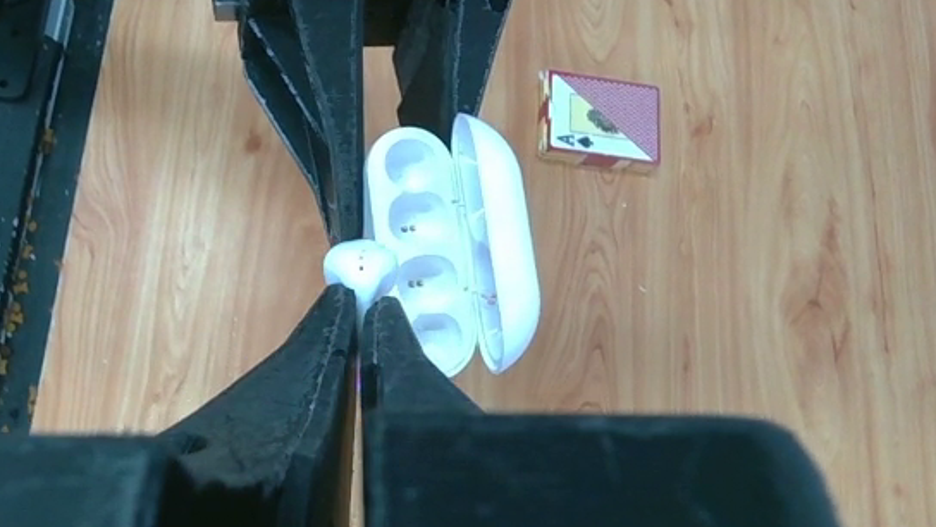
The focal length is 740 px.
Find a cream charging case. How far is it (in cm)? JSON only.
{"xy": [446, 217], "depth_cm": 19.4}
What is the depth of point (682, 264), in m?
0.556
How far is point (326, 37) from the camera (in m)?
0.184
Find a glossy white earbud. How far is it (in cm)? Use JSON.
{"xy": [360, 264], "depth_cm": 14.9}
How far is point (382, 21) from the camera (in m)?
0.237
